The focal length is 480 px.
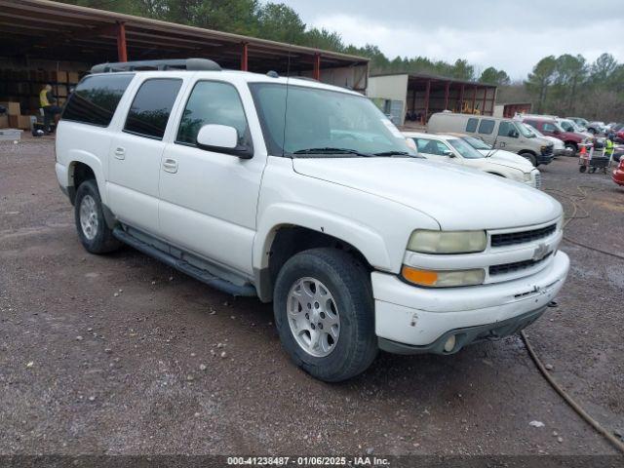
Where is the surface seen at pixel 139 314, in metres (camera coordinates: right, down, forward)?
(-1.45, 0.68, 4.07)

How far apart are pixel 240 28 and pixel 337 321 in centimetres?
3609

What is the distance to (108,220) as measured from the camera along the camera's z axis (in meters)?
4.99

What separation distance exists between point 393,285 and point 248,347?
1465mm

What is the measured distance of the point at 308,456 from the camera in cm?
252

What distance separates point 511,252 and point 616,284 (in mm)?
3598

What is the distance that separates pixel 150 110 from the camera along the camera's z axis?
442 centimetres

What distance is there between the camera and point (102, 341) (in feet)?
11.8

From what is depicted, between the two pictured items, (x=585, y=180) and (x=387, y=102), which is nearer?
(x=585, y=180)

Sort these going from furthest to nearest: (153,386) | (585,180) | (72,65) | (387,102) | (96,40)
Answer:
1. (387,102)
2. (72,65)
3. (96,40)
4. (585,180)
5. (153,386)

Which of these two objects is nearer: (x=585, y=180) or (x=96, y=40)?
(x=585, y=180)

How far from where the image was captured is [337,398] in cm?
303

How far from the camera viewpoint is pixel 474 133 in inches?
714

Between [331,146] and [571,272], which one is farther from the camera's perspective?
[571,272]

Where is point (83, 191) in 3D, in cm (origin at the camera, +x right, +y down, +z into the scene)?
(-257, -48, 542)

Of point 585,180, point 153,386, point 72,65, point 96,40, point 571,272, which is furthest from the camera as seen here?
point 72,65

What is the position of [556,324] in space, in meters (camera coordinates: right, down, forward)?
(2.21, 0.82, 4.36)

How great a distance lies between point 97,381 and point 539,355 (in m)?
3.23

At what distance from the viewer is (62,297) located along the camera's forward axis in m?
4.34

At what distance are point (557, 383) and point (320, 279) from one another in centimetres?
187

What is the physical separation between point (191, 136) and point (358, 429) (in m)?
2.57

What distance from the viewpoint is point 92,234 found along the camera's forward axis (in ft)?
17.8

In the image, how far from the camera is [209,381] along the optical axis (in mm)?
3141
